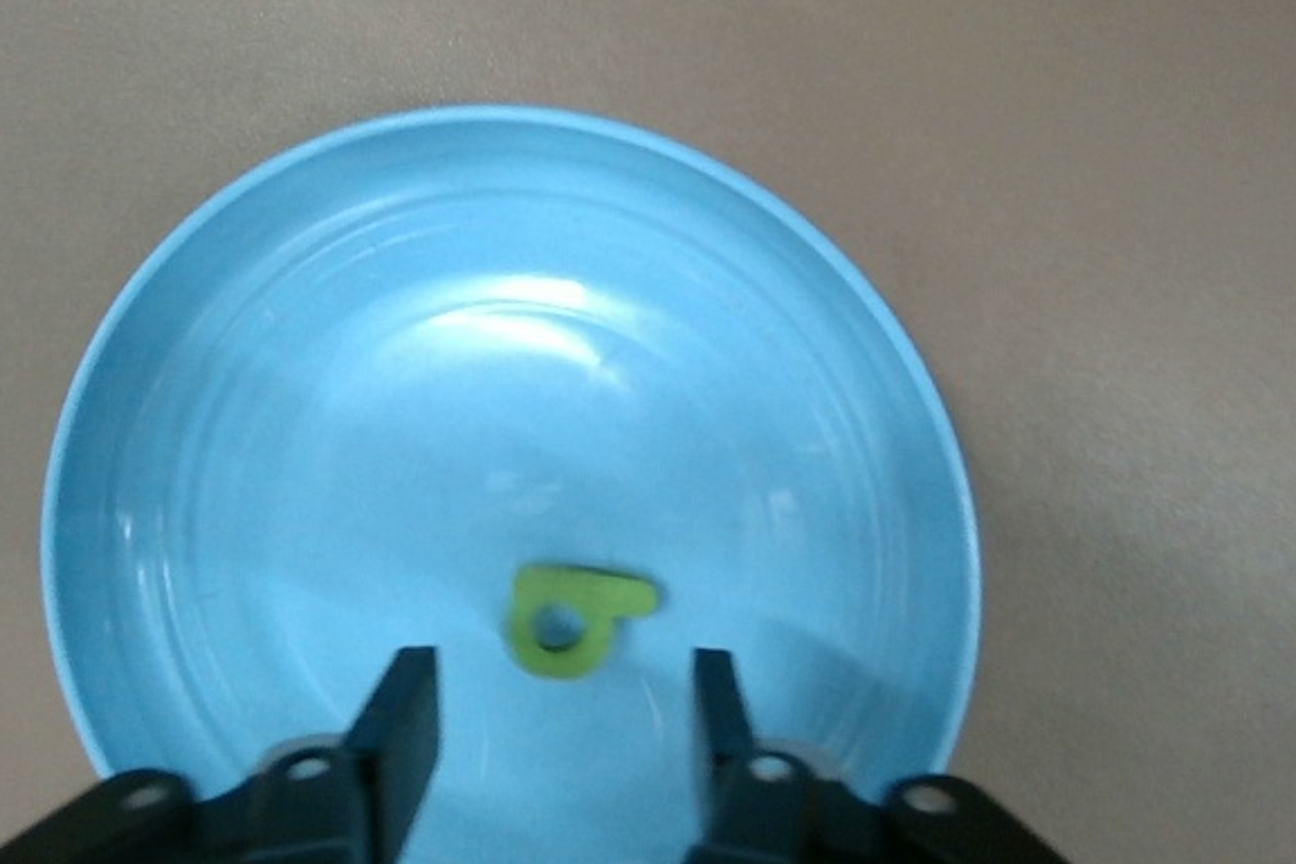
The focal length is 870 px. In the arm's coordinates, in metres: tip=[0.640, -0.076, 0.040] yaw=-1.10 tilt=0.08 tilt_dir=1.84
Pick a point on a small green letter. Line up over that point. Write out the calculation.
Small green letter: pixel (571, 620)
Going straight down, the gripper lands at: (580, 662)
Error right in the picture ≈ -0.002 m
Error up in the picture ≈ 0.009 m
Picture right, in the arm's axes = (cos(yaw), sin(yaw)) = (cos(-1.10), sin(-1.10)) = (0.454, -0.891)
Picture up, in the arm's axes = (-sin(yaw), cos(yaw)) = (0.891, 0.454)
Move = error right × picture right + error up × picture up = -0.002 × (0.454, -0.891) + 0.009 × (0.891, 0.454) = (0.007, 0.006) m
Target = tip + move = (0.640, -0.076) + (0.007, 0.006) = (0.647, -0.070) m
Length of the move = √(0.007² + 0.006²) = 0.009 m
Already lined up (within 0.02 m)? 0.009 < 0.02, so yes
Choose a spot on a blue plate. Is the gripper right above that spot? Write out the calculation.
Blue plate: pixel (230, 481)
Going straight down, the gripper lands at: (580, 662)
Error right in the picture ≈ -0.080 m
Error up in the picture ≈ 0.042 m
Picture right, in the arm's axes = (cos(yaw), sin(yaw)) = (cos(-1.10), sin(-1.10)) = (0.454, -0.891)
Picture up, in the arm's axes = (-sin(yaw), cos(yaw)) = (0.891, 0.454)
Move = error right × picture right + error up × picture up = -0.080 × (0.454, -0.891) + 0.042 × (0.891, 0.454) = (0.001, 0.090) m
Target = tip + move = (0.640, -0.076) + (0.001, 0.090) = (0.641, 0.014) m
Length of the move = √(0.001² + 0.090²) = 0.090 m
Lined up (within 0.02 m)? 0.090 ≥ 0.02, so no
